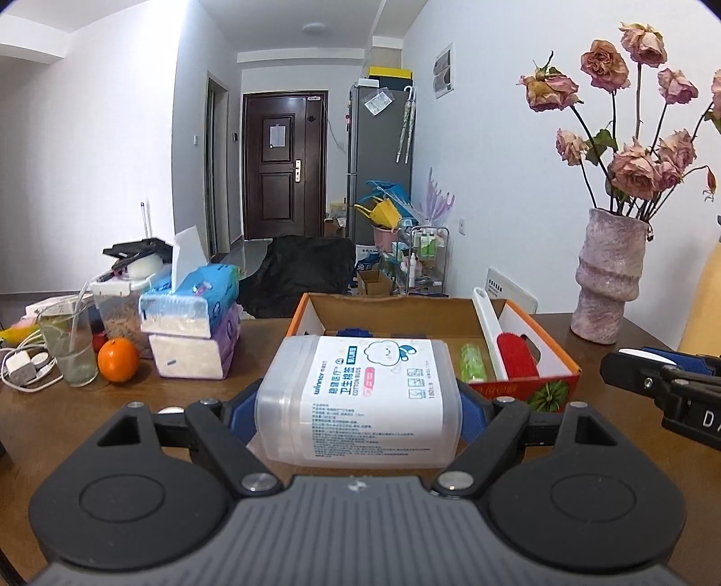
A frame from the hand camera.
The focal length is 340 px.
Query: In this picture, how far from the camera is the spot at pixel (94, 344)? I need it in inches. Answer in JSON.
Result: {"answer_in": 16.3}
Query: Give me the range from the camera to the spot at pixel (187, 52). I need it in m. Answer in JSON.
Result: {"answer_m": 1.970}
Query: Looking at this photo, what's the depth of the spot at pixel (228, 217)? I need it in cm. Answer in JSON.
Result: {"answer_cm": 374.8}
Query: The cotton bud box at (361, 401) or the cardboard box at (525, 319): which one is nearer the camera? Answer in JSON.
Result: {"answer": "cotton bud box"}
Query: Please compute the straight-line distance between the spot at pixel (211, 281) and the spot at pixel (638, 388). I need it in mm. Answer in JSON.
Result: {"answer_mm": 436}
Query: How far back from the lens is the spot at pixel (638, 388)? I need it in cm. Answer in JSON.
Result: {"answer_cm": 11.5}
